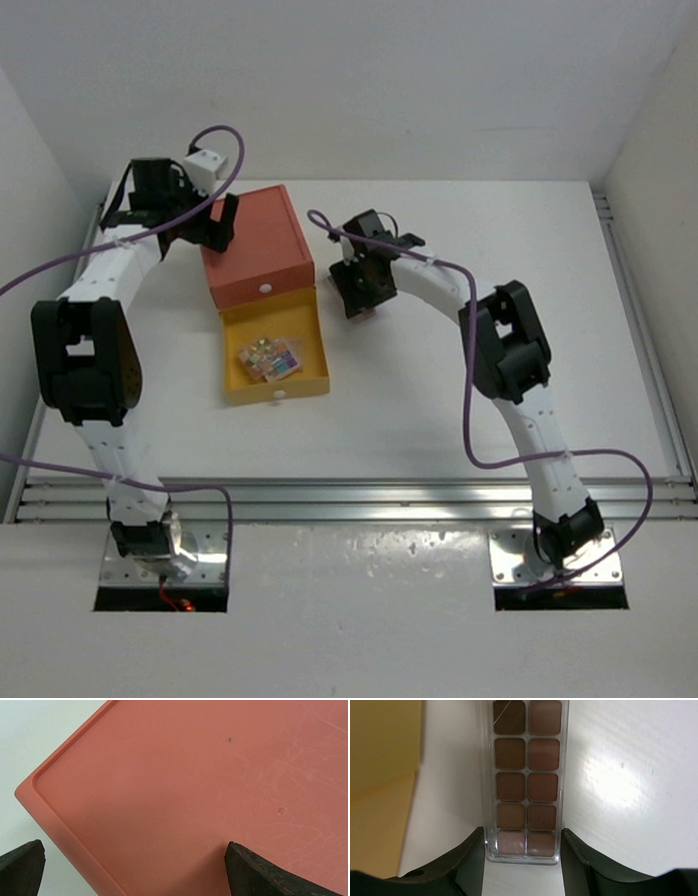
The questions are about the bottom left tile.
**Question:** How far left/right must the TCP travel to sit in line with the orange-red box at pixel (252, 751)? A rough figure will do.
**Answer:** right: 6 cm

